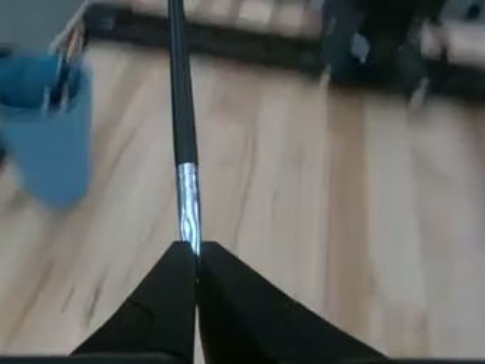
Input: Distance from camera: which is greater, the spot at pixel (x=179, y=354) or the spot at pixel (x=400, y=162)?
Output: the spot at pixel (x=400, y=162)
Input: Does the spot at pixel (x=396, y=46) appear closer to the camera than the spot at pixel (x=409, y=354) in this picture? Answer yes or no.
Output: no
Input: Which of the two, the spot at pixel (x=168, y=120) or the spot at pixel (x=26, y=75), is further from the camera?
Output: the spot at pixel (x=168, y=120)
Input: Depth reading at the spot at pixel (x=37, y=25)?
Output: 2098 millimeters
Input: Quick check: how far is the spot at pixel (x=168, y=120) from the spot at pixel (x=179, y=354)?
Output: 467 millimeters
